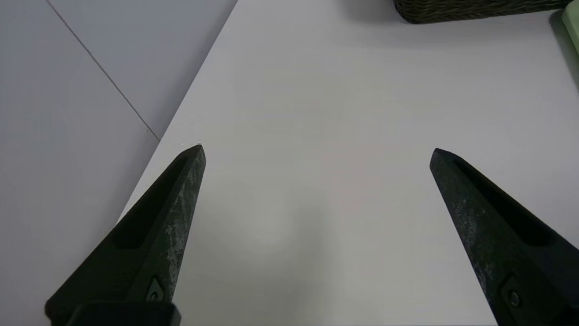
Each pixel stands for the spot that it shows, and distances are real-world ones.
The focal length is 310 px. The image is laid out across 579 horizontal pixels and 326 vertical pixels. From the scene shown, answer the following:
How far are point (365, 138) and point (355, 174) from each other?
4.2cm

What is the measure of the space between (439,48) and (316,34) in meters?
0.15

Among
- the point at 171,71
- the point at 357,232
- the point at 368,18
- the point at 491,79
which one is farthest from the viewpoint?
the point at 368,18

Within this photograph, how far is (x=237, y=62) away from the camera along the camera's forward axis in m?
0.39

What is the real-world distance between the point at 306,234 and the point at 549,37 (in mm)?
357

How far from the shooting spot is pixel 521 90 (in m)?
0.30

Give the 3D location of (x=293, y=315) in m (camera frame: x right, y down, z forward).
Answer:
(0.003, 0.108, 0.214)

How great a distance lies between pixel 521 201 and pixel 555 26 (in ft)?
0.82

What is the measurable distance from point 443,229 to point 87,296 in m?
0.24

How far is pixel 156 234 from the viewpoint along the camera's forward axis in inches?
3.06

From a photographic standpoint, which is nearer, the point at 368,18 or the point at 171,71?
the point at 171,71

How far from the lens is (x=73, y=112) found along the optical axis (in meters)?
0.24

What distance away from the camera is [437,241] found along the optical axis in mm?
229

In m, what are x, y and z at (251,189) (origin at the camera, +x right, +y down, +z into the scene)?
(-0.035, 0.024, 0.279)

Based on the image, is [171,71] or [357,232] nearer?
[357,232]

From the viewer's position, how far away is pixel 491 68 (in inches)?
12.75

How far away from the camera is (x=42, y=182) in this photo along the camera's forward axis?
225 mm

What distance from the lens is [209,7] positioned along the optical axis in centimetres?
42.9

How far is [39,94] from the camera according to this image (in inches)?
8.61

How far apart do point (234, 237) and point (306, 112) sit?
0.15 m

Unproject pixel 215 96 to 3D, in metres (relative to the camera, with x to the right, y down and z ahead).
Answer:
(-0.086, -0.078, 0.358)

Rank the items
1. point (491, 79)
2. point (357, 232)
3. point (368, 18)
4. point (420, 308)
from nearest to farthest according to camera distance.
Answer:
point (420, 308), point (357, 232), point (491, 79), point (368, 18)

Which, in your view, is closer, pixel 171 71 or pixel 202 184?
pixel 202 184
